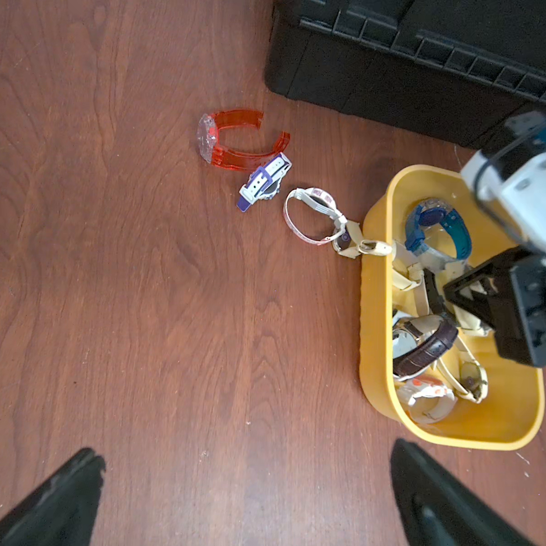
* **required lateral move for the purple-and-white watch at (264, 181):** Right.
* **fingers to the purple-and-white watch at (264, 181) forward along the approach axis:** 25 centimeters.
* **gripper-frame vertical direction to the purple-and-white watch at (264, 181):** Up.
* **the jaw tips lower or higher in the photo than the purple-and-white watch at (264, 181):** Lower.
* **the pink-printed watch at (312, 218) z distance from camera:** 35 centimeters.
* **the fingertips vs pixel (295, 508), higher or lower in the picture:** Higher.
